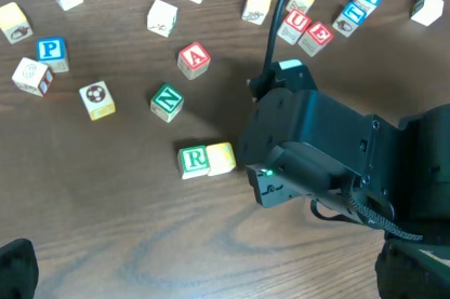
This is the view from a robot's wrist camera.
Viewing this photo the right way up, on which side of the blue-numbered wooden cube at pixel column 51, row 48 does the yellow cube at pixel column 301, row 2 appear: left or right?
Right.

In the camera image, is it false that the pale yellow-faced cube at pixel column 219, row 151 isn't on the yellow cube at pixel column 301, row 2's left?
Yes.

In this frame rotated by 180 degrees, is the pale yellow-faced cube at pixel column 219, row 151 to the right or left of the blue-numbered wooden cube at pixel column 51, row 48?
Left.

